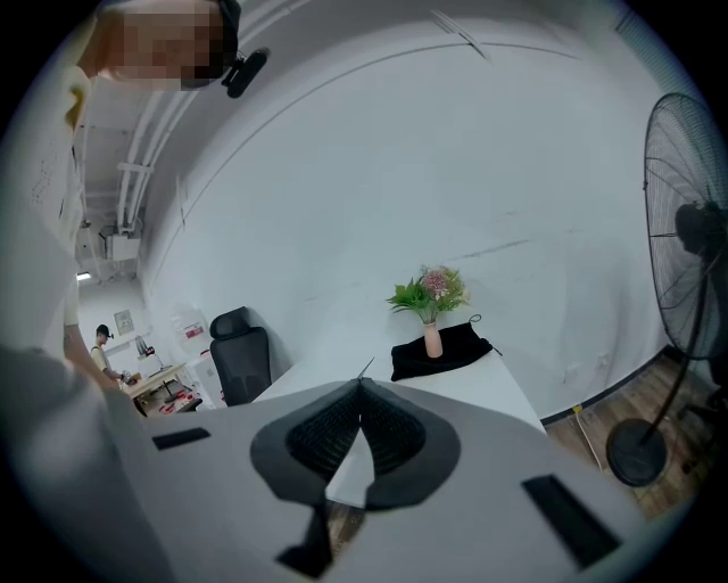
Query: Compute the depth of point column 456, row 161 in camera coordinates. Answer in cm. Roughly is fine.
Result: About 50 centimeters from the camera.
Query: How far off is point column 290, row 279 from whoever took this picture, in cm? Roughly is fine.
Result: Depth: 82 centimeters.
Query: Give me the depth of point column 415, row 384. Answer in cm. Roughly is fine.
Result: It's about 46 centimeters away.
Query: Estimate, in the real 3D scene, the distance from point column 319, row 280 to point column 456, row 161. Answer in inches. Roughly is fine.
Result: ~30 inches
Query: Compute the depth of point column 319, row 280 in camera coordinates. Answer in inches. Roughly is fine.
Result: The depth is 31 inches.
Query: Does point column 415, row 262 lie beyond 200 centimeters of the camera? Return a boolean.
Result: False
